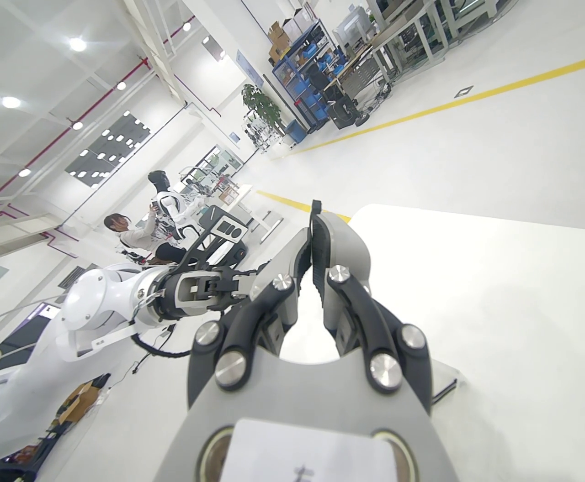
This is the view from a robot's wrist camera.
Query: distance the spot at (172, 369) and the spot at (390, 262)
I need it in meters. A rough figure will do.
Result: 3.0
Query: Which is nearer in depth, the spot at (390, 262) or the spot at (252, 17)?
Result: spot at (390, 262)
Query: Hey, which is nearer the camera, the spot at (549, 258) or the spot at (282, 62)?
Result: spot at (549, 258)
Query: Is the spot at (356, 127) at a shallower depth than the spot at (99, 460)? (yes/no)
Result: No
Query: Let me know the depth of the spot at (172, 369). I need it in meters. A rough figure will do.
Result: 2.3
